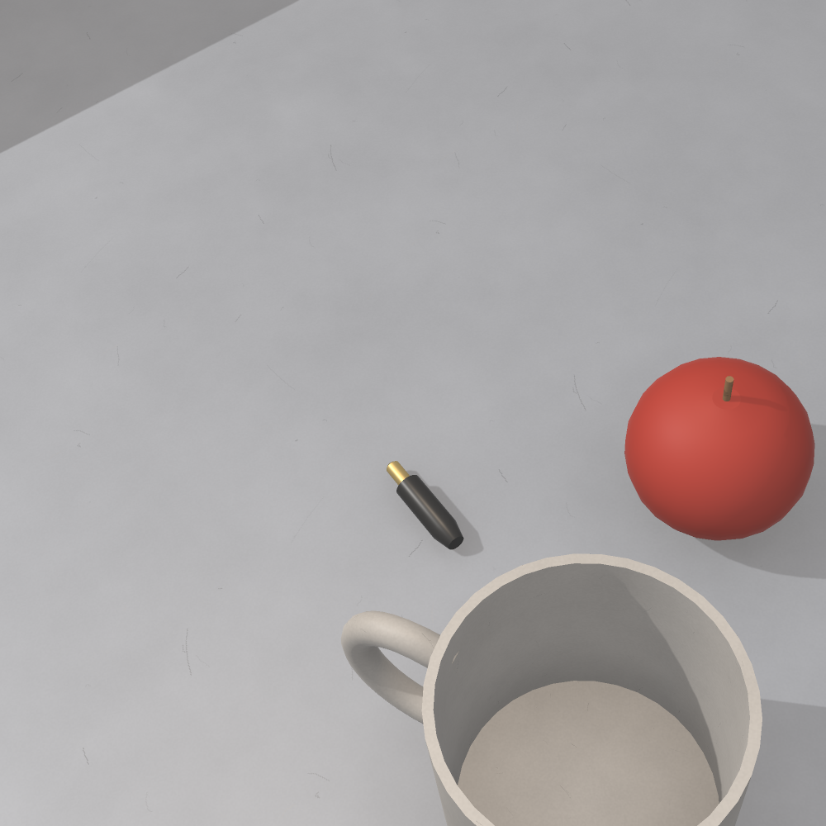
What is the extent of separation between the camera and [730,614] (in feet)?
1.37

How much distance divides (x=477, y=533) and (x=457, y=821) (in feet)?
0.46

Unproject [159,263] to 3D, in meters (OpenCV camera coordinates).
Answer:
(-0.110, -0.065, 0.540)

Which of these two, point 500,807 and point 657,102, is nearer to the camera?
point 500,807

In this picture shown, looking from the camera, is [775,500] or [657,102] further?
[657,102]

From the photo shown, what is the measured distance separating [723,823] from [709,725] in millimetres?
68

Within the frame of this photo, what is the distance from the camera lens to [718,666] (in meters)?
0.34

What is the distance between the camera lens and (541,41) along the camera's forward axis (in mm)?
601

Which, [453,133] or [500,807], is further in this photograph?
[453,133]

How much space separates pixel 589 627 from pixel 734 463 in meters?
0.07

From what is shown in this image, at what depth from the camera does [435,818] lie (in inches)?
15.22

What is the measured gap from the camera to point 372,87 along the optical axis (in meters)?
0.59

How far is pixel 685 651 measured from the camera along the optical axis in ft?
1.17

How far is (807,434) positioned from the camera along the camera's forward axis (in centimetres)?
40.3

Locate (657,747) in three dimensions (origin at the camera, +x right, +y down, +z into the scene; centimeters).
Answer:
(7.6, 10.4, 38.8)

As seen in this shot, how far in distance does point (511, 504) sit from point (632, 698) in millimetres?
85

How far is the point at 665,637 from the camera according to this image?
359mm
